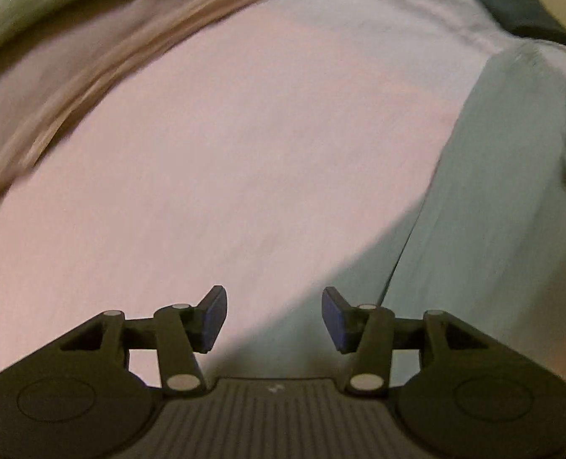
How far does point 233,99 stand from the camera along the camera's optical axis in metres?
0.365

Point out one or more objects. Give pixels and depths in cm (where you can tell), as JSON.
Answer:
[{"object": "green panel", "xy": [493, 203]}, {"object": "pale sheet", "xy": [221, 153], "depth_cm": 33.6}]

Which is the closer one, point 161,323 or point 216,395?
point 216,395

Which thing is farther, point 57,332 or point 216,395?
point 57,332

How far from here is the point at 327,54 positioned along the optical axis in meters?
0.388

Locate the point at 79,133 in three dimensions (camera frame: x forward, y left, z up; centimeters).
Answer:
(35.5, 28.3, 13.4)

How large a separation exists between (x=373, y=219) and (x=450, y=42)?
0.373 meters

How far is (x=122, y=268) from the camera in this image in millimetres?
290

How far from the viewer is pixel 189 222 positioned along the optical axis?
0.999 ft

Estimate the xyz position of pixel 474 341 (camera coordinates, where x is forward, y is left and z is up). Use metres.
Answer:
(0.076, -0.057, -0.033)

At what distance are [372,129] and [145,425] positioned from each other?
353 millimetres

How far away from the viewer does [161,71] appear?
1.281ft

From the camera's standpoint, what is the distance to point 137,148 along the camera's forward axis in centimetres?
34.7

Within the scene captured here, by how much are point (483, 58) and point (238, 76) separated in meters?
0.404

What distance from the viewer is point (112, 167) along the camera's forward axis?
338 mm

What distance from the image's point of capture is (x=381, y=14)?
42.5 cm

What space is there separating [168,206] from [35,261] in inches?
7.79

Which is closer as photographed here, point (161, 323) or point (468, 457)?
point (468, 457)
